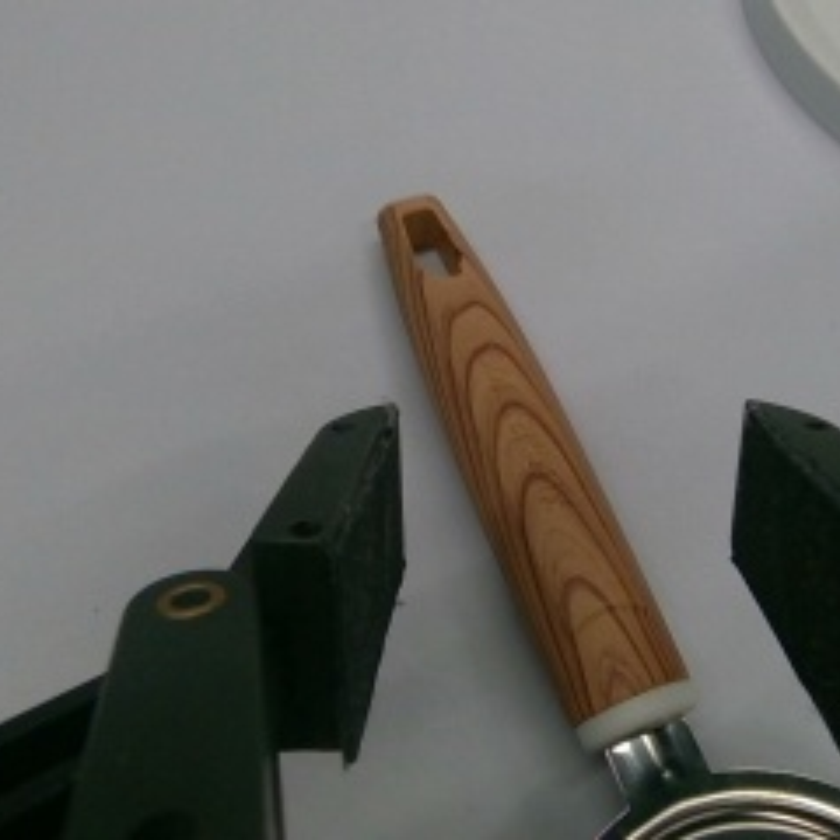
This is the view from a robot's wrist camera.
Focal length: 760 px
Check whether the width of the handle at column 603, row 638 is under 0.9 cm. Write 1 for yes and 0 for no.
0

